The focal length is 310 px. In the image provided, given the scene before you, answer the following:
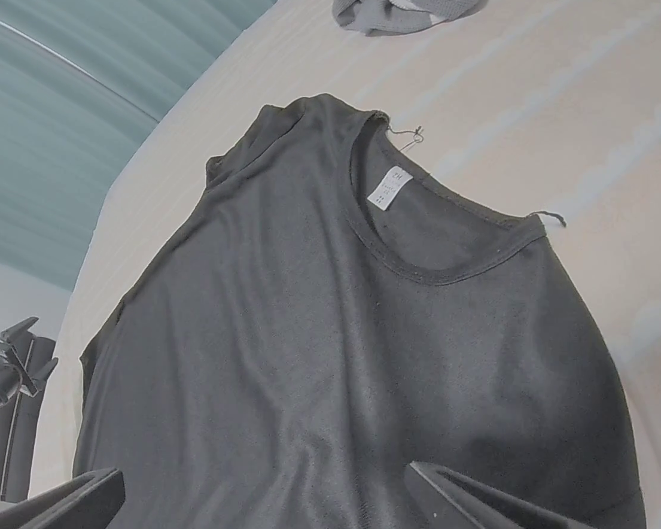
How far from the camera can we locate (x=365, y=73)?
329mm

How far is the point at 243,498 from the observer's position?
163 millimetres

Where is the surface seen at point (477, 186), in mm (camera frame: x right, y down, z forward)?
(94, -51, 195)

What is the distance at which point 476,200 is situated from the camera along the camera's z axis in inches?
7.52

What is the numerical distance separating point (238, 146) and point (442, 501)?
17.24 inches

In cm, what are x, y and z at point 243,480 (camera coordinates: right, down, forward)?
(-5.4, 14.6, 17.1)

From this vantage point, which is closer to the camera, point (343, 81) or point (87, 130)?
point (343, 81)

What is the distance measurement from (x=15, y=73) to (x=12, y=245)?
4.158 feet

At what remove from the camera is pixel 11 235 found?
141.5 cm

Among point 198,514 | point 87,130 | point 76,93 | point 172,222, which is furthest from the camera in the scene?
point 87,130

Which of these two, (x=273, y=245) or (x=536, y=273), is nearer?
(x=536, y=273)

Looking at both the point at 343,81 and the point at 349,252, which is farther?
the point at 343,81

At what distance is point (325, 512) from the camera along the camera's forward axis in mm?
136

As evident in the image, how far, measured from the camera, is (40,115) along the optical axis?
3.518 ft

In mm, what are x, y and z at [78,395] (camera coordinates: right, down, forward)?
(-459, 233, 410)

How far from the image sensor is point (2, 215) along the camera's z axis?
130.1cm

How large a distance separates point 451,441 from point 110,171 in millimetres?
1933

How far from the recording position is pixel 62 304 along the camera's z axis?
1.824m

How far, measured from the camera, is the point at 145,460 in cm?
23.2

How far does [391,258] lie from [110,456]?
0.390 m

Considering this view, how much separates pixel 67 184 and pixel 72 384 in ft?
5.098

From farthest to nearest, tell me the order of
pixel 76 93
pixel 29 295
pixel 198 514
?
pixel 29 295, pixel 76 93, pixel 198 514

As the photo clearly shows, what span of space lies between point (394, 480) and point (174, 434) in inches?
8.13
